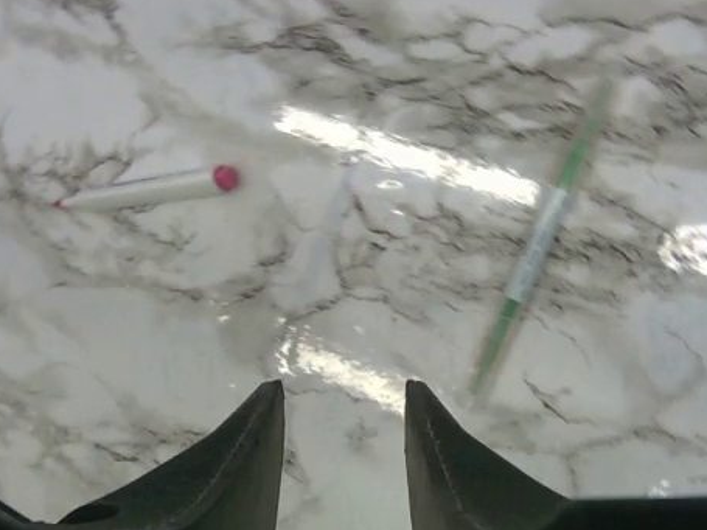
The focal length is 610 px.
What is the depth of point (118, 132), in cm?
32.2
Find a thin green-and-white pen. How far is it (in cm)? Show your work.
Pixel: (557, 204)
Edge pixels: (473, 394), (611, 79)
Size in pixels = sqrt((611 - 473)^2 + (394 - 79)^2) = 344 px
Real size ≈ 14.2 cm
Distance = focal length * real size / size in pixels = 610 * 14.2 / 344 = 25.2 cm
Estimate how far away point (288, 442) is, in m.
0.303
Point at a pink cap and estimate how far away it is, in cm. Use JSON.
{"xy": [226, 176], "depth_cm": 29.5}
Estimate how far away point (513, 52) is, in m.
0.254
